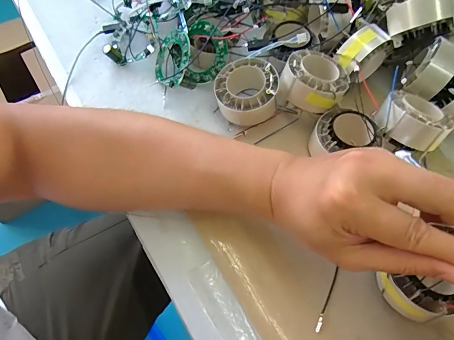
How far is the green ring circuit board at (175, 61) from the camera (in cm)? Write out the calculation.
Opposite edges: (180, 29), (166, 86)
Physical size ≈ 6.6 cm
Size in the image = sqrt((180 - 166)^2 + (86 - 29)^2) = 59 px
Focal length ≈ 340 px
Depth = focal length * physical size / size in the image = 340 * 6.6 / 59 = 38.0 cm
